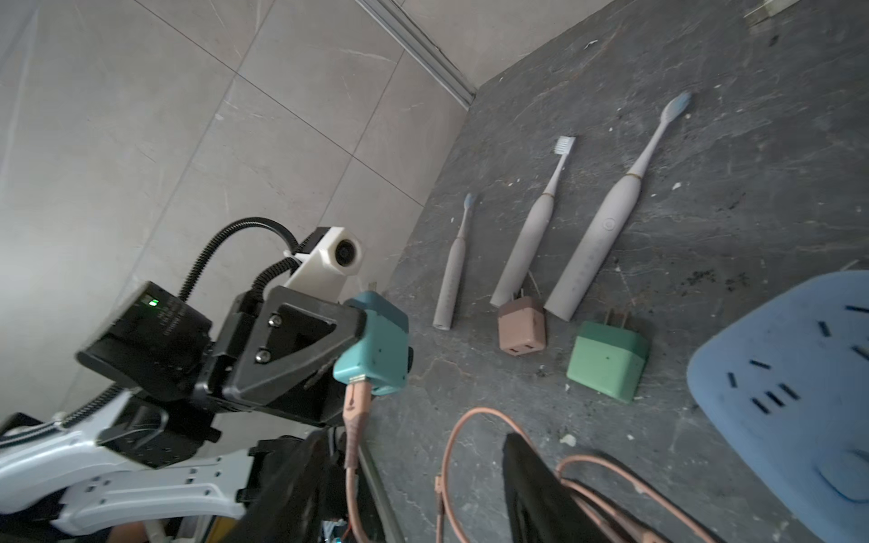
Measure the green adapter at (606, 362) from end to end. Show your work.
True size ≈ 4.5 cm
Opposite edges: (597, 390), (619, 327)
Apparent size = √((619 − 597)² + (390 − 327)²) = 67 px
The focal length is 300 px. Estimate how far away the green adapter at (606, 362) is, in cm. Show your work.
Distance = focal length × true size / apparent size = 300 × 4.5 / 67 = 20.1 cm
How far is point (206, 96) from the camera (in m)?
0.55
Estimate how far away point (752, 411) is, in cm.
14.8
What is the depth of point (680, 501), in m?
0.18
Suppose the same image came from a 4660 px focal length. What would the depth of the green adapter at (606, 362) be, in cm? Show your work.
Distance = focal length × true size / apparent size = 4660 × 4.5 / 67 = 313.0 cm
